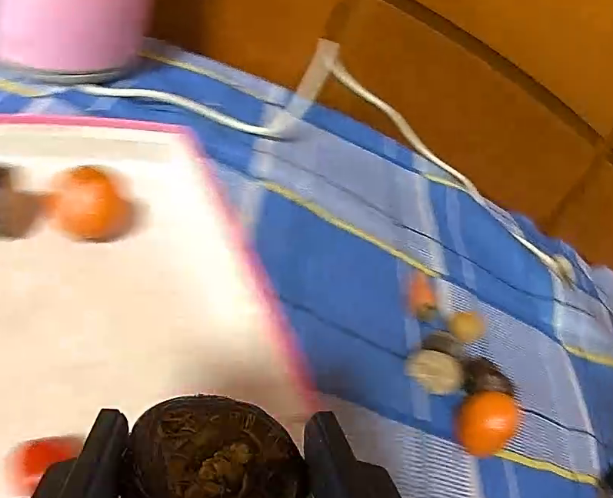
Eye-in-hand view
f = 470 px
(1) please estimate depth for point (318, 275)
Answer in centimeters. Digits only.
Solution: 31.0
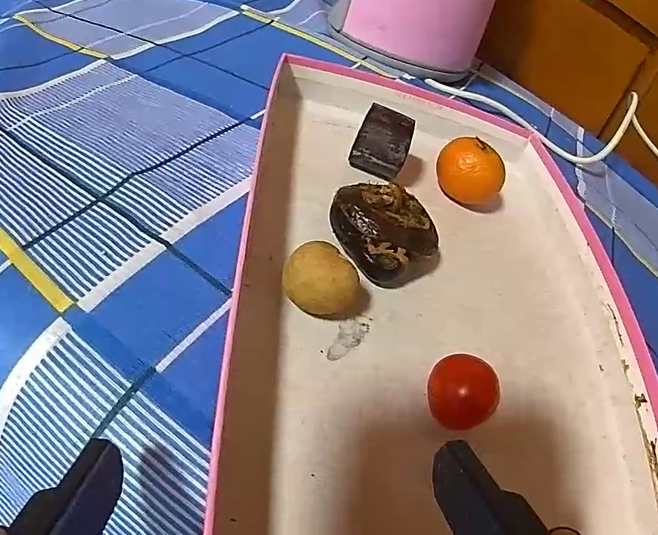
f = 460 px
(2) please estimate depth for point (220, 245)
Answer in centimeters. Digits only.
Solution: 18.2
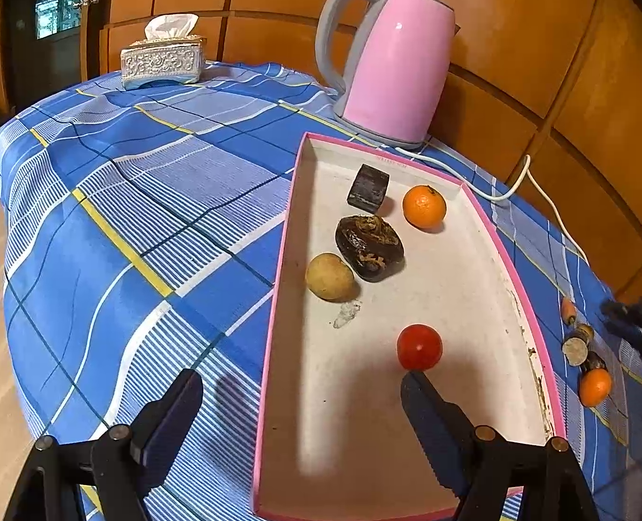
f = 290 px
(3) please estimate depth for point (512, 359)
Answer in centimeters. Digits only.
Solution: 17.6
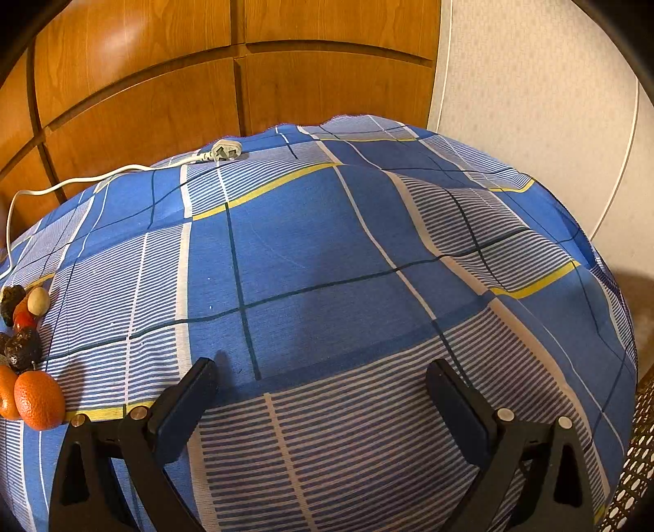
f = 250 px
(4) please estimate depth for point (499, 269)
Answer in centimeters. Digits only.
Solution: 15.9
